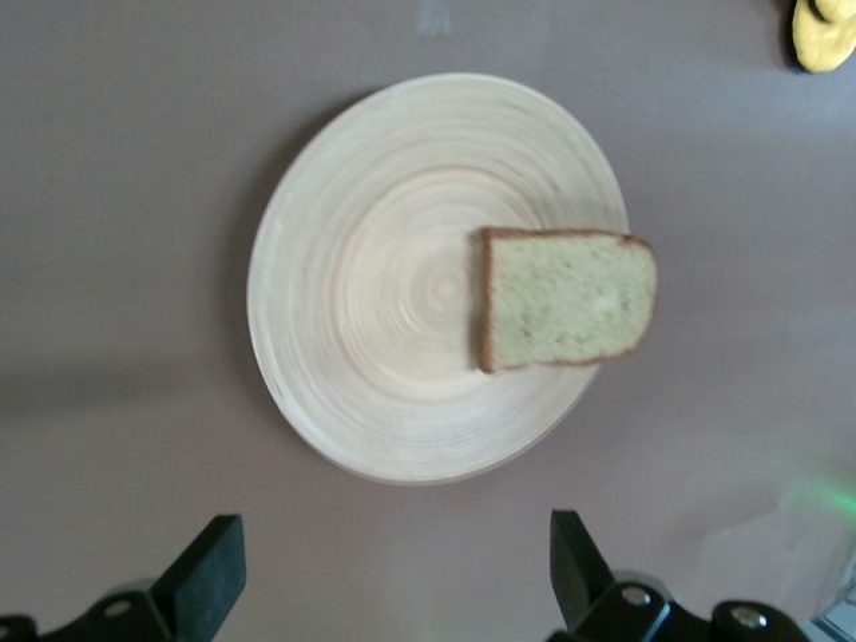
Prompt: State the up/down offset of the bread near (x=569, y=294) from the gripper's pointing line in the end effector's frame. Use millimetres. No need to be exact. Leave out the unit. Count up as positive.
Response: +66

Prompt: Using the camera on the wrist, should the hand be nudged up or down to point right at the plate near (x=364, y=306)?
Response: up

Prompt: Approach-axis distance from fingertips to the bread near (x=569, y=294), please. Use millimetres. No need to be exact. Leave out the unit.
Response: 251

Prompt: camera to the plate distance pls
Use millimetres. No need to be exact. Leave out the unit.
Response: 374

